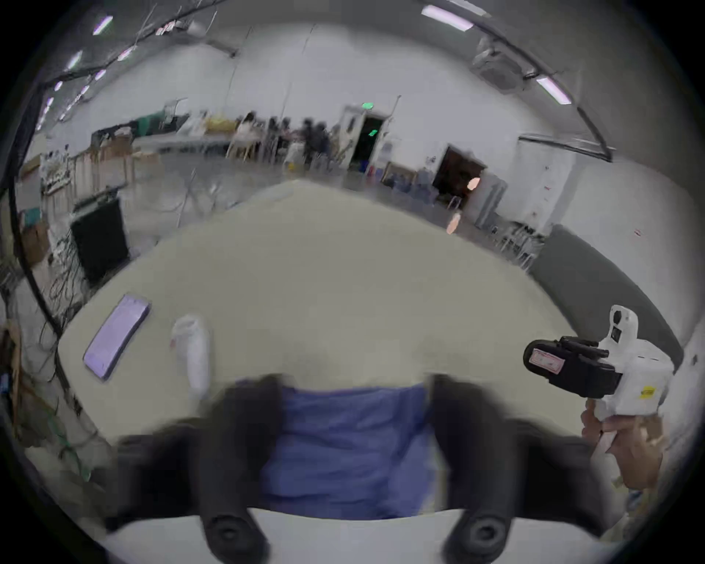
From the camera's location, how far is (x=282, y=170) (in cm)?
384.8

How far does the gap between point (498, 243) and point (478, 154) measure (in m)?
3.232

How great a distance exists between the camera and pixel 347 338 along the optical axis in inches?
14.44

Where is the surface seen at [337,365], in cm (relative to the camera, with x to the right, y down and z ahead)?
(-2.5, 13.2, 31.6)

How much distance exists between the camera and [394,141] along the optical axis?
555.1 centimetres

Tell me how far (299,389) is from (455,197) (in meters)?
8.190

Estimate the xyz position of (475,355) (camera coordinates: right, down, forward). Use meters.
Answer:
(0.289, 0.172, 0.418)

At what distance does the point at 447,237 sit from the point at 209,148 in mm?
6155

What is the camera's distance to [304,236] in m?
0.622

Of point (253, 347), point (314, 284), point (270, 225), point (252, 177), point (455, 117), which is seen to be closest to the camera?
point (253, 347)

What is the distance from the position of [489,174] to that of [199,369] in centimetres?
778.7

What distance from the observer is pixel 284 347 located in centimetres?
31.3

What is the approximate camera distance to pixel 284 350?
0.307 meters

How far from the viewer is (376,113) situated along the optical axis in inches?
200.05

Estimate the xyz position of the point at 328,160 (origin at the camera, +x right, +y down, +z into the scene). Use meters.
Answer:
(-0.646, -3.181, 4.824)

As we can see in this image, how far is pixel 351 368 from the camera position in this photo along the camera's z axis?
1.048 ft

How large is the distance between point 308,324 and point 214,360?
17.4 cm

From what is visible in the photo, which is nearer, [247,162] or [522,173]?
[247,162]

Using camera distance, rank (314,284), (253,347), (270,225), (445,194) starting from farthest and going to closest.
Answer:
(445,194), (270,225), (314,284), (253,347)

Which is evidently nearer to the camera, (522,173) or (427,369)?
(427,369)

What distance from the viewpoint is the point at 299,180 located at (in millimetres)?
1209

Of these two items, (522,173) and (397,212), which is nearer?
(397,212)

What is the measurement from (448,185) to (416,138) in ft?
6.800
